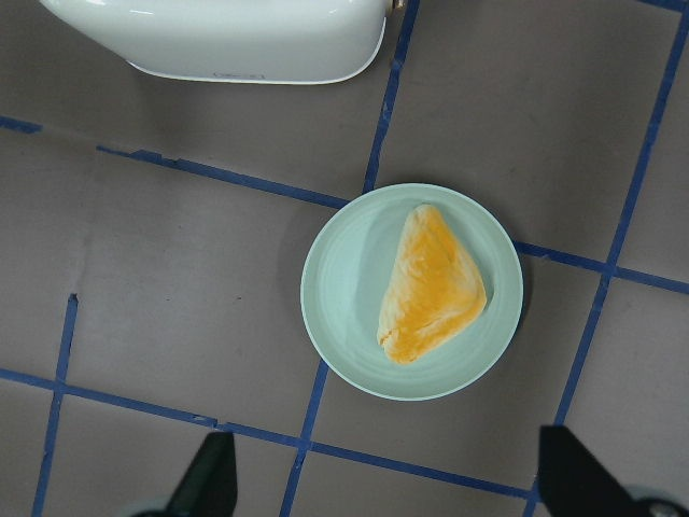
Find the depth of the pale green plate at 346,291. Report lengths in mm. No need to be exact.
Answer: 465 mm
How far is the pale green plate at 346,291 to the point at 671,367 in mm? No need to be exact.
Answer: 325 mm
Distance of the point at 39,131 from the lens in mm? No need to be exact.
Answer: 450 mm
the depth at the point at 671,367 in mm? No need to be exact.
Answer: 482 mm
What's the camera's distance to the point at 364,269 in mm? No need to be exact.
Answer: 463 mm
What's the depth of the point at 350,450 in this frame in mm? No need to be exact.
Answer: 494 mm
Measure the straight-line distance from the point at 39,131 to the point at 364,269. Report lengths in mm. No need to be exact.
Answer: 321 mm
